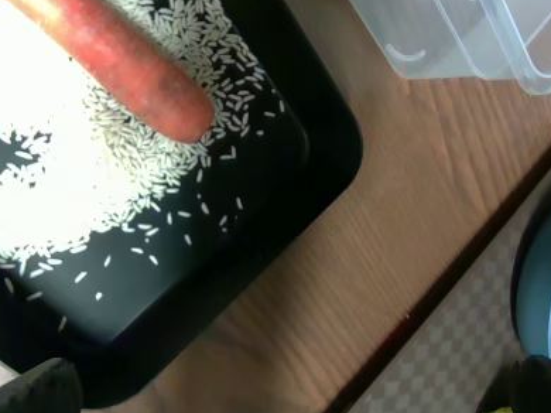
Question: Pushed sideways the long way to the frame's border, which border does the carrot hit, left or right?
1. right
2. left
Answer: 1

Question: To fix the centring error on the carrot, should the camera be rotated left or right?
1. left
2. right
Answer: 1

